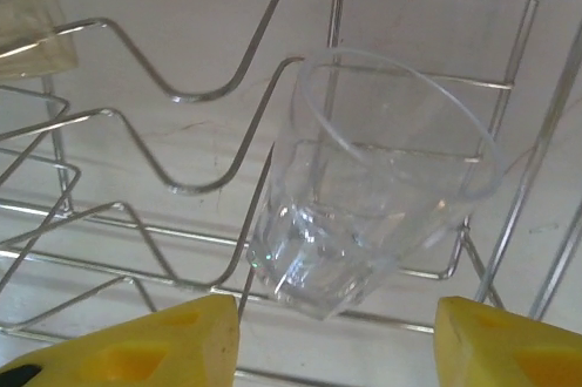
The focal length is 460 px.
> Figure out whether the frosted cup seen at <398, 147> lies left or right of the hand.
Right
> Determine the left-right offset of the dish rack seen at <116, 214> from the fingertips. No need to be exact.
11 cm left
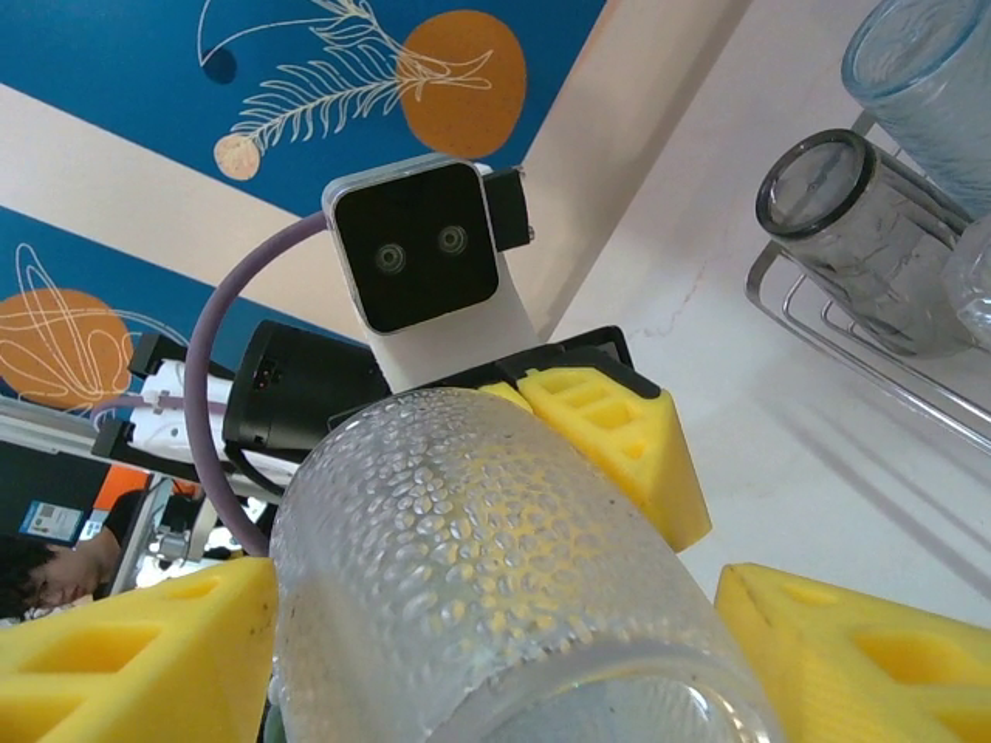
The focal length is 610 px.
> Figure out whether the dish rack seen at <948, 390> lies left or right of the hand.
Right
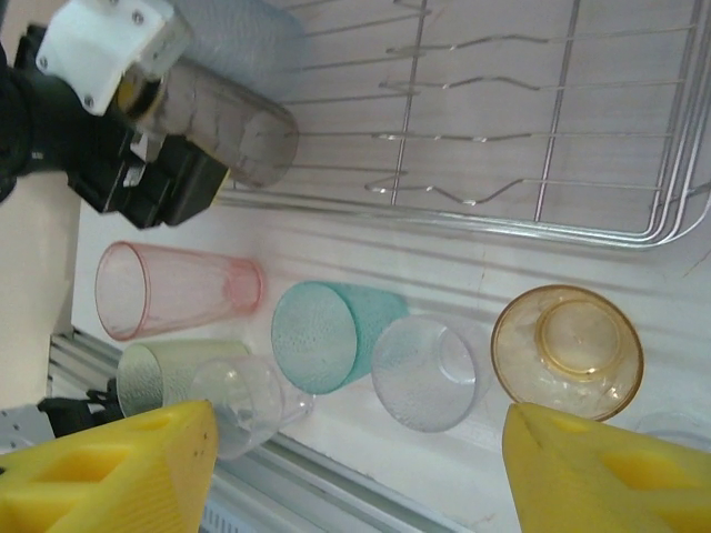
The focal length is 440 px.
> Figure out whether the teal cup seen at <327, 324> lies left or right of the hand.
Left
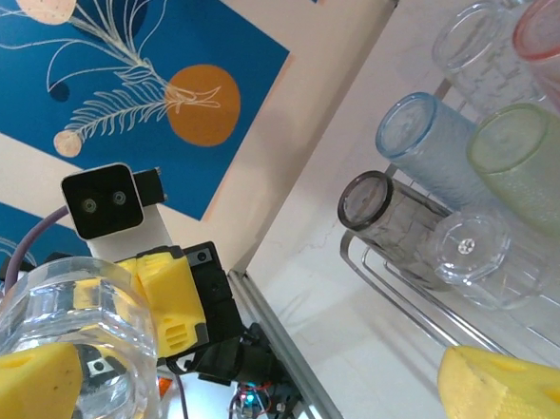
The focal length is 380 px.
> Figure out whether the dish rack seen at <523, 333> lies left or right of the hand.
Right
